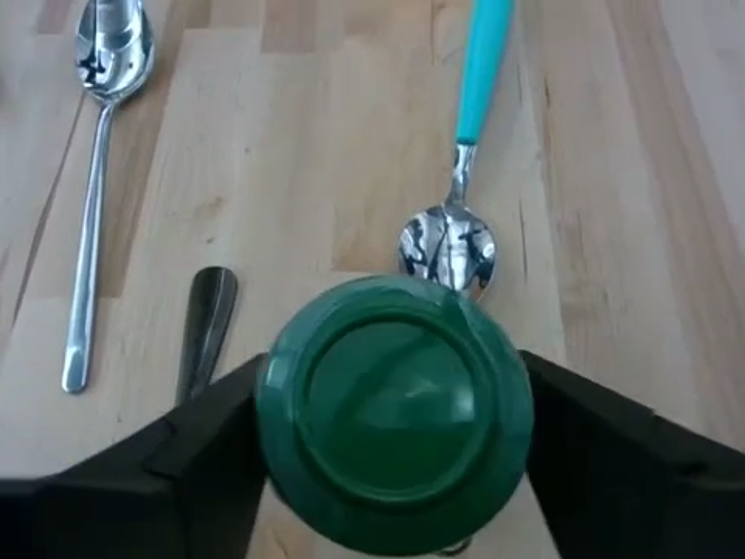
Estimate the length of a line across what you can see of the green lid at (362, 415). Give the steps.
Actual size ≈ 4.4 cm
Opposite edges: (256, 415), (533, 415)
Apparent size = 533 - 256 = 277 px
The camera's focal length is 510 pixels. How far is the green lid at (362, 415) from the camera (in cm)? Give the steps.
Distance = focal length · actual size / apparent size = 510 · 4.4 / 277 = 8.1 cm
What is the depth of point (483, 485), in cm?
7.6
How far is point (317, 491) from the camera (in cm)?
7.6
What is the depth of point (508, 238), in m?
0.205
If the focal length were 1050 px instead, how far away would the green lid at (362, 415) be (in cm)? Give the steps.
Distance = focal length · actual size / apparent size = 1050 · 4.4 / 277 = 16.7 cm
